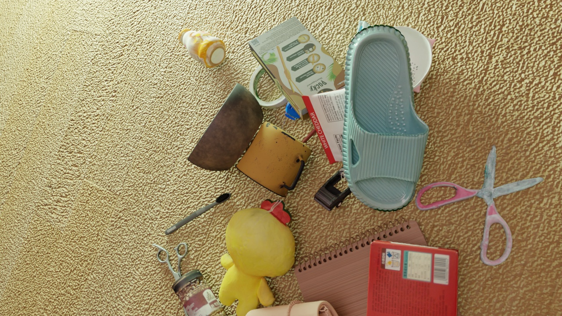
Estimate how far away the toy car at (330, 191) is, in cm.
64.1
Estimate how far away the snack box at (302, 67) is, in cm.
70.8
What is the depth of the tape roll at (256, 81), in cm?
75.9
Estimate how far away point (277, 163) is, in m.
0.62
